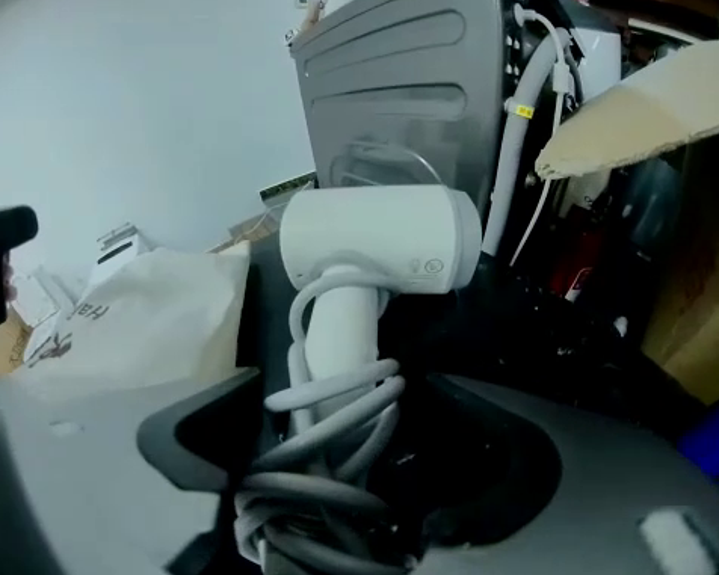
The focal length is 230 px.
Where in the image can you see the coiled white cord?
[307,491]

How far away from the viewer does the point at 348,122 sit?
0.386m

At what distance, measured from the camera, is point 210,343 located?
0.110 m

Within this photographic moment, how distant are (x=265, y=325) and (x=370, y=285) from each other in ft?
0.261

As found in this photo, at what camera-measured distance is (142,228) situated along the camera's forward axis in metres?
1.239

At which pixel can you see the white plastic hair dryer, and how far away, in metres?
[381, 236], 0.116 metres

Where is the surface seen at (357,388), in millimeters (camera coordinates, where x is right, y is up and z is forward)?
(0, -33, 72)

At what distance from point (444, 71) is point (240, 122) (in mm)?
1679

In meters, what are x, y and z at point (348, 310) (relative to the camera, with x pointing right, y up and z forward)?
(-0.005, -0.011, 0.111)

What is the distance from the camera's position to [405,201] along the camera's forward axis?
4.83 inches

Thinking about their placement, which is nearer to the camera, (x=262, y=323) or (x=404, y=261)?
(x=404, y=261)

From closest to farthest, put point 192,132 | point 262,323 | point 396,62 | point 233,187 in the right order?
1. point 262,323
2. point 396,62
3. point 192,132
4. point 233,187

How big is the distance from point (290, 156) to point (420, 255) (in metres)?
1.899

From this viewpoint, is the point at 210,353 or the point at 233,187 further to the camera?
the point at 233,187

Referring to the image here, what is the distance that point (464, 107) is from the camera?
216 millimetres

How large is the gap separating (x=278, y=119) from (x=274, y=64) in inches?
16.79

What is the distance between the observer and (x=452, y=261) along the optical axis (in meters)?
0.118

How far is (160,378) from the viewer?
9.4 cm

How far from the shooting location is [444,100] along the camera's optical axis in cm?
22.7
